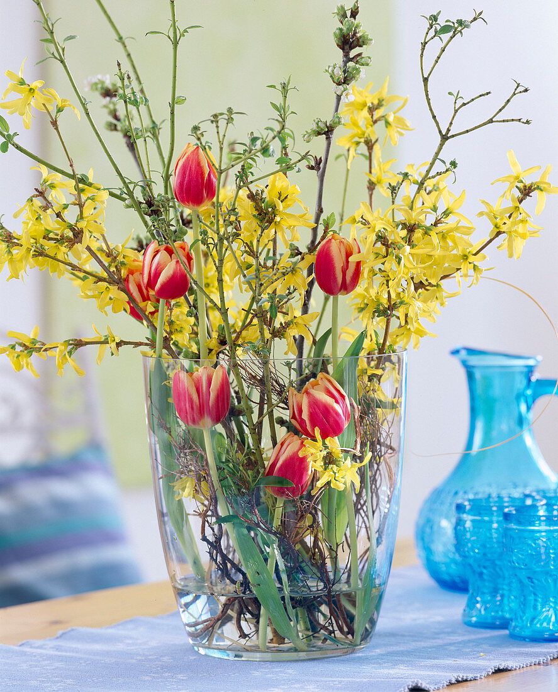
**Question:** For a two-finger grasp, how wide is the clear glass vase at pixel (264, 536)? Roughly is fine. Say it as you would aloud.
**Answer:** Nineteen centimetres

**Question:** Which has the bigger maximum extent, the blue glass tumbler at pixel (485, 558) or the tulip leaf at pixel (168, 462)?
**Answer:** The tulip leaf

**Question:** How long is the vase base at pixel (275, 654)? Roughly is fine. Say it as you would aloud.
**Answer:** Thirteen centimetres

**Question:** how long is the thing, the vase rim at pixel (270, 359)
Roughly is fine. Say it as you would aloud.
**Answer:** Twenty-one centimetres

